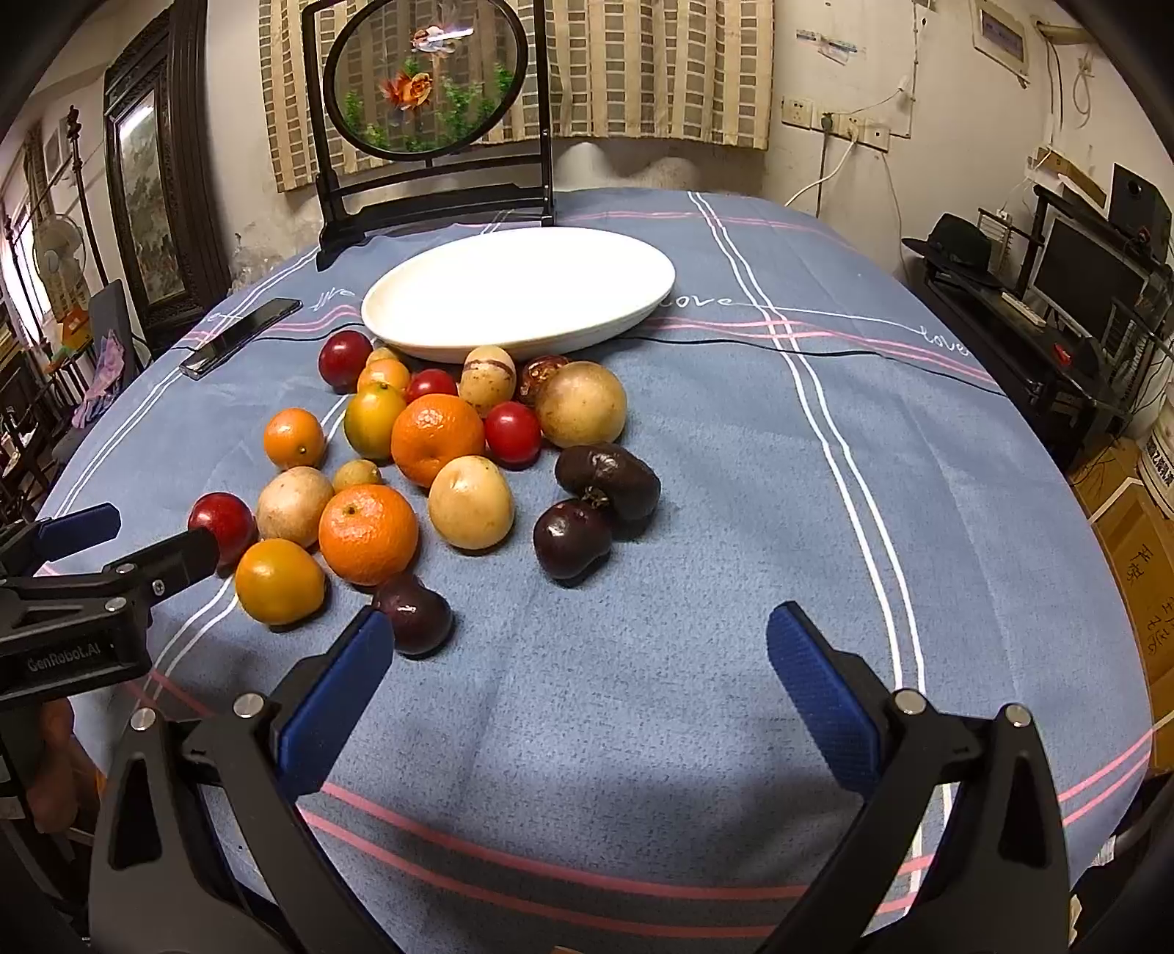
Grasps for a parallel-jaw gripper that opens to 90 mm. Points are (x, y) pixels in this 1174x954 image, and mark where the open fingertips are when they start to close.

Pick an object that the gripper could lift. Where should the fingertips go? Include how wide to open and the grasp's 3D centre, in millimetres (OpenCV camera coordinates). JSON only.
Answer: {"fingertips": [[538, 476], [635, 559]], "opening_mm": 61, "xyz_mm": [1, 14, 185]}

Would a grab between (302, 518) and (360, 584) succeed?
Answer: No

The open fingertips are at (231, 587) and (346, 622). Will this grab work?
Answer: Yes

